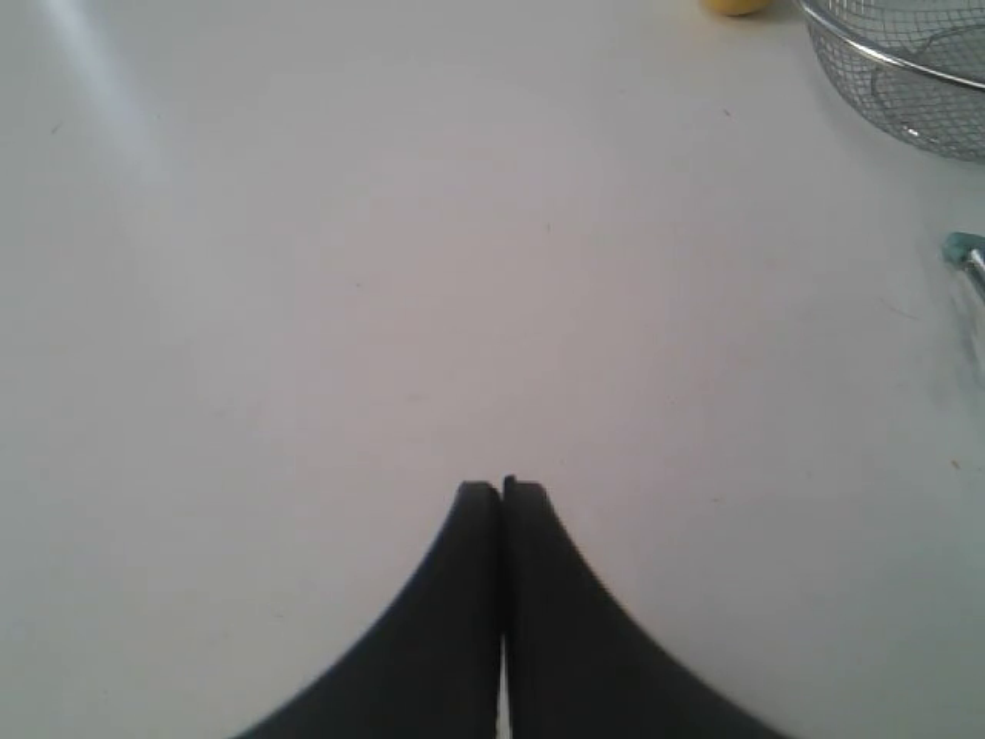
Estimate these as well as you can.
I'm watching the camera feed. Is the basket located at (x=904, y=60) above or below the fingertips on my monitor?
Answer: above
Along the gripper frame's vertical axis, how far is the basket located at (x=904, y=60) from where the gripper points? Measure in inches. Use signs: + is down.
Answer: -2.7
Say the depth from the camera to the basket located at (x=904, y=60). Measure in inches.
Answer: 11.2
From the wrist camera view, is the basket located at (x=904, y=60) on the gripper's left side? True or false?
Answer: false
